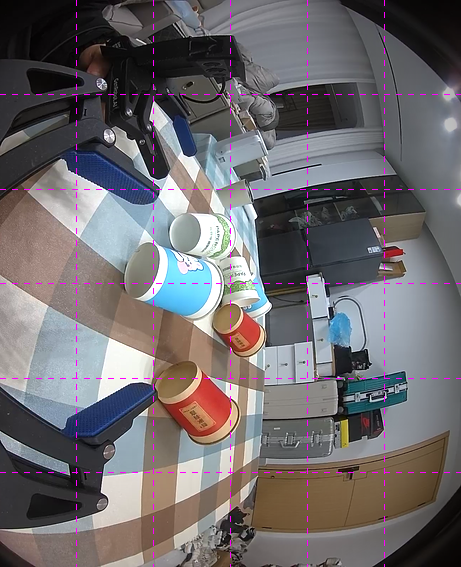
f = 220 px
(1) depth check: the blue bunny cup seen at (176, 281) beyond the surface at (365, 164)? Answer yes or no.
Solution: No
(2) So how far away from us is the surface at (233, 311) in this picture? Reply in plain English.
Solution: Maybe 38 centimeters.
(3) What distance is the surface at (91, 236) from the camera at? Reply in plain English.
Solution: Roughly 18 centimeters from the viewpoint.
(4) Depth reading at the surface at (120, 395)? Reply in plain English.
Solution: Close to 9 centimeters.
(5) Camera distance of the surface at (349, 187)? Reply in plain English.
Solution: The camera is 285 centimeters from the surface at (349, 187).
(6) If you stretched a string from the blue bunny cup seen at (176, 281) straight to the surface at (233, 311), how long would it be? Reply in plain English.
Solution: Around 20 centimeters, point to point.
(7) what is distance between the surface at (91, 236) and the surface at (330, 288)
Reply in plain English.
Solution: ~275 centimeters
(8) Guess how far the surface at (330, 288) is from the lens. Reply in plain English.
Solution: Roughly 246 centimeters from the viewpoint.
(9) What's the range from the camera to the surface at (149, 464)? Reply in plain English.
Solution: 18 centimeters or so.
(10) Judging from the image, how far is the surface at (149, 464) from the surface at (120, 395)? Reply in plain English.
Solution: Approximately 18 centimeters.
